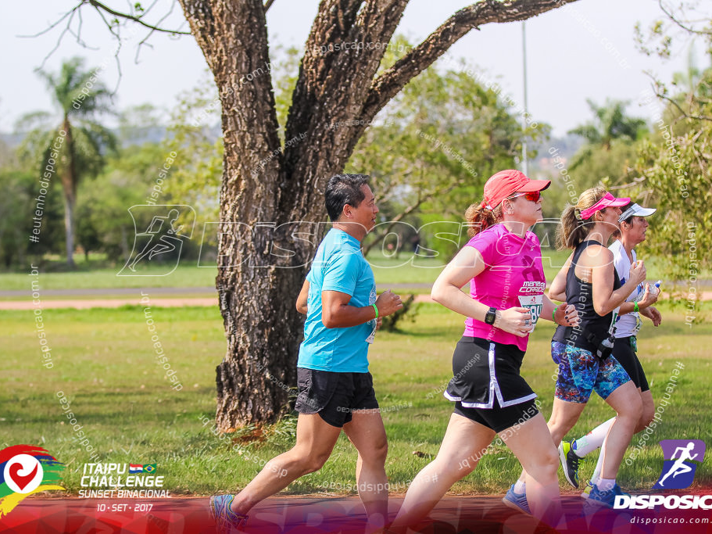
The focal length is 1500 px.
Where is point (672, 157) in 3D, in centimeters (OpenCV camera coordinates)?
(337, -117, 1595)

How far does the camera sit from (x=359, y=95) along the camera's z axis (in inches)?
497

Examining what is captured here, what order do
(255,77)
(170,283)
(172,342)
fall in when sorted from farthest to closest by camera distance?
(170,283) > (172,342) > (255,77)

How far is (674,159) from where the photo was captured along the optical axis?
1584 cm

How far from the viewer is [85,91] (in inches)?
581

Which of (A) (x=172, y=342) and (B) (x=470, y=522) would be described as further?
(A) (x=172, y=342)

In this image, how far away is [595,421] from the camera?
1482 cm

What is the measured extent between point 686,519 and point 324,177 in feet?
16.8

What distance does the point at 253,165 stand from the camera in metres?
12.7

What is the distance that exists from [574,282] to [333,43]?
4.08 metres

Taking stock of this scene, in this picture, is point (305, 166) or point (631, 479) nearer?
point (631, 479)

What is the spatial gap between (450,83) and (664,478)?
19.8 meters

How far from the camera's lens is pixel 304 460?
25.0 feet

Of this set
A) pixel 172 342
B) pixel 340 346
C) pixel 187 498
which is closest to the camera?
pixel 340 346

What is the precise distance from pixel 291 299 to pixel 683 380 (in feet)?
26.7

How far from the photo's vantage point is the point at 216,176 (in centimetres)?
2959

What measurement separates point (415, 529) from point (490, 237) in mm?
1553

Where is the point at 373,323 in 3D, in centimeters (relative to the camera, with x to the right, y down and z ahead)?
(10, 30, 810)

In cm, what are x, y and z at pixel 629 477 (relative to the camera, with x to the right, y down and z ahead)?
(198, 152, 1085)

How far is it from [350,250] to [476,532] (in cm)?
190

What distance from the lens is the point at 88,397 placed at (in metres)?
19.6

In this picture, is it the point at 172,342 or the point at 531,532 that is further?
the point at 172,342

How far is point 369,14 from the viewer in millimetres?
12351
